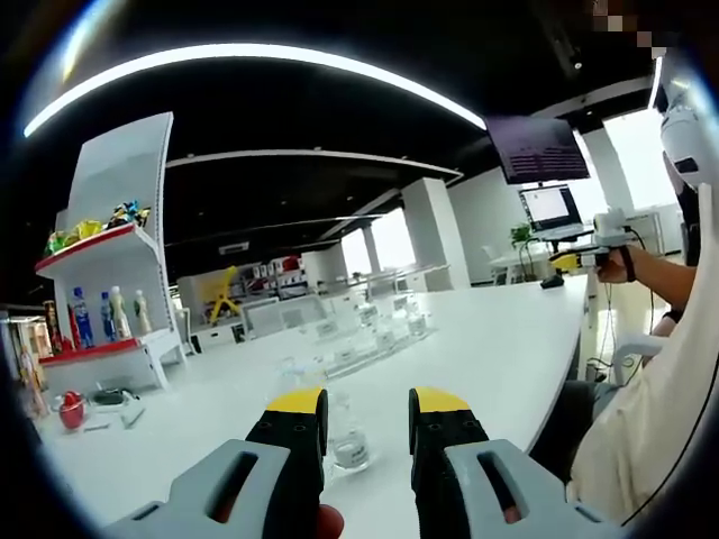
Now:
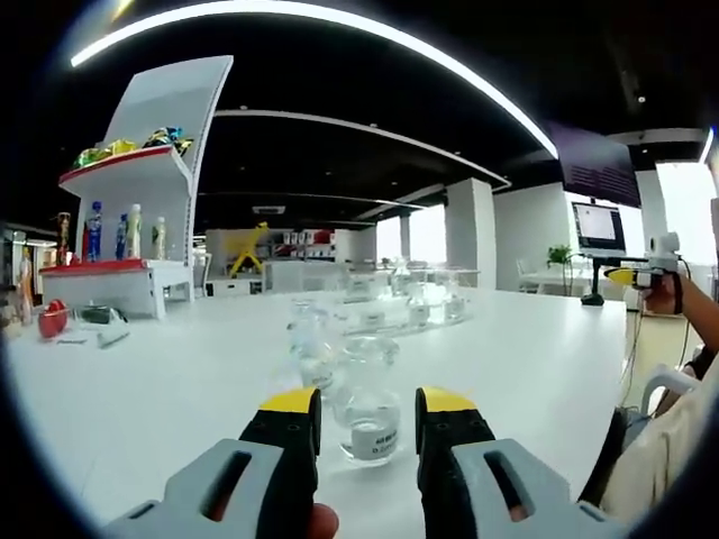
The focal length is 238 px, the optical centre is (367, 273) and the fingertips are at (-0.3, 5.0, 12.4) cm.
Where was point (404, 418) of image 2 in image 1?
[370, 436]
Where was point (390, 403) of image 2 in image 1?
[356, 429]
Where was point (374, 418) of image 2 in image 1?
[349, 440]
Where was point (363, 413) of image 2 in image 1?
[340, 439]
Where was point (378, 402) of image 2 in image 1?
[349, 429]
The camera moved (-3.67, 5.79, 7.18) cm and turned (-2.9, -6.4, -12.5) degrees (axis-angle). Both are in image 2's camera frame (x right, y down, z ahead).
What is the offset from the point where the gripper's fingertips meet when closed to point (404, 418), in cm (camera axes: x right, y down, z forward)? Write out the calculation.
Match in image 1: (370, 436)
Lens distortion: too large to triangulate
Depth by eye ≈ 18.9 cm
Right of the camera ≈ 3.5 cm
Down from the camera ≈ 13.4 cm
Offset = (right, down, depth) - fingertips = (3.5, 13.4, 18.9) - (-0.3, 5.0, 12.4) = (3.8, 8.4, 6.5) cm
Between the fingers? no
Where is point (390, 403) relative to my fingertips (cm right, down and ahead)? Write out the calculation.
Match in image 1: (356, 429)
Lens distortion: too large to triangulate
Depth by eye ≈ 13.7 cm
Right of the camera ≈ 1.5 cm
Down from the camera ≈ 8.4 cm
Offset = (right, down, depth) - fingertips = (1.5, 8.4, 13.7) - (-0.3, 5.0, 12.4) = (1.8, 3.4, 1.3) cm
Between the fingers? no
